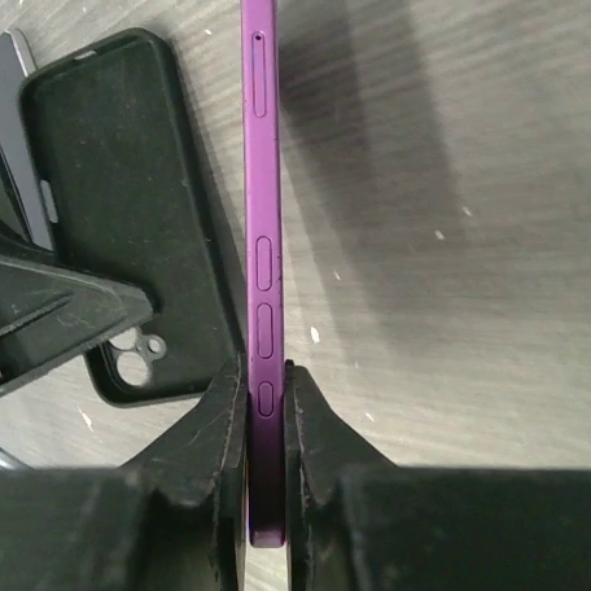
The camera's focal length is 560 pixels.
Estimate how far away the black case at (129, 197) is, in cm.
24.1
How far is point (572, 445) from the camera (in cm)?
16.1
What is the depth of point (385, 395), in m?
0.205
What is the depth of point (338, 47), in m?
0.171
